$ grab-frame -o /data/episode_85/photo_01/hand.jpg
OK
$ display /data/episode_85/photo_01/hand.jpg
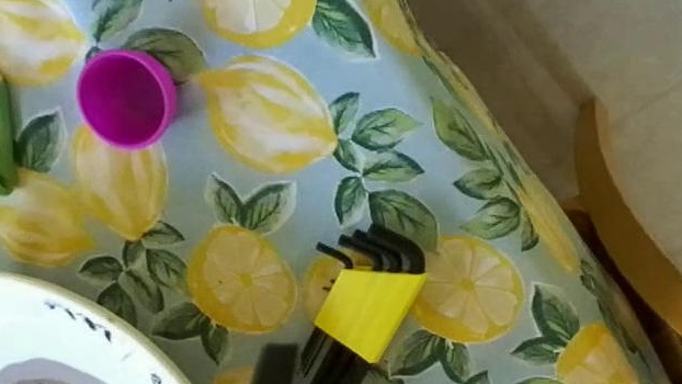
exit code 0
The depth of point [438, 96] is 500 mm.
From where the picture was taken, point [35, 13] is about 525 mm away.
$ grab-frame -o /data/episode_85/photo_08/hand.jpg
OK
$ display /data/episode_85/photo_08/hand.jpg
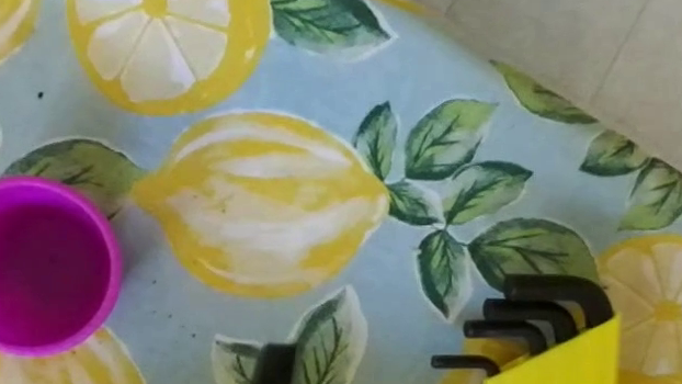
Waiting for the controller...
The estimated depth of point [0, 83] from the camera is 298 mm.
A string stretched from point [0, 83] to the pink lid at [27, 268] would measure 67 mm.
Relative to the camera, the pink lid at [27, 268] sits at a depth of 285 mm.
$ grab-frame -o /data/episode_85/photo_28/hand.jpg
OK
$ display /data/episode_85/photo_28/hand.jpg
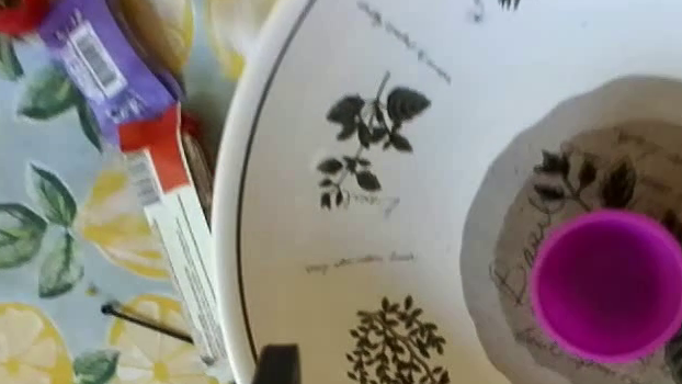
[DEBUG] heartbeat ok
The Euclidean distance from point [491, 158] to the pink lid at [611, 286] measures 73 mm.
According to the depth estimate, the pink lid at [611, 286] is 318 mm from the camera.
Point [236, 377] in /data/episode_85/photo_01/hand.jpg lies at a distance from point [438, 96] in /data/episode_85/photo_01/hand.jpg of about 250 mm.
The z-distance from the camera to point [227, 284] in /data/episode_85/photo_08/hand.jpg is 307 mm.
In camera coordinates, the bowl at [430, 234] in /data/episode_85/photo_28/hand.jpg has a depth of 352 mm.
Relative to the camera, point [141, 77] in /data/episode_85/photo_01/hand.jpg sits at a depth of 508 mm.
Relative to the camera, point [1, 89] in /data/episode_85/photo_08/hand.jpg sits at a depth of 298 mm.
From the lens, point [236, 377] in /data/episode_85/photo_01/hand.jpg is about 579 mm away.
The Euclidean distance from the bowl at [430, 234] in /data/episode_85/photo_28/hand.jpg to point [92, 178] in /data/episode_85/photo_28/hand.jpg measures 185 mm.
